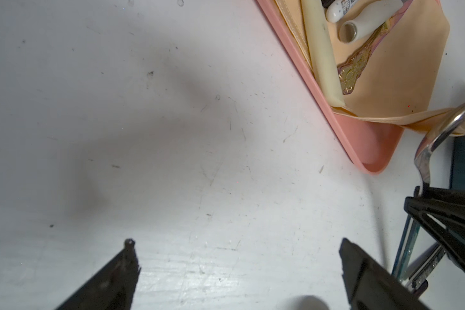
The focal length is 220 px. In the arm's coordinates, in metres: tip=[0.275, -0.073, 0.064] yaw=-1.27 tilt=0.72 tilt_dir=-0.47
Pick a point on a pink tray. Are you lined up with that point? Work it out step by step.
Pink tray: at (283, 31)
Where the gripper would land if lowered vertically: (198, 216)
Gap right in the image ≈ 0.063 m
Gap up in the image ≈ 0.124 m
Image right, in the arm's axes = (cos(yaw), sin(yaw)) = (cos(-1.27), sin(-1.27)) = (0.296, -0.955)
Image up, in the arm's axes = (-sin(yaw), cos(yaw)) = (0.955, 0.296)
Move = gap right × image right + gap up × image up = 0.063 × (0.296, -0.955) + 0.124 × (0.955, 0.296) = (0.137, -0.023) m
Goal = tip + move = (0.275, -0.073) + (0.137, -0.023) = (0.412, -0.096) m
Distance to move = √(0.137² + (-0.023)²) = 0.139 m
Lined up (within 0.02 m)? 0.139 ≥ 0.02, so no
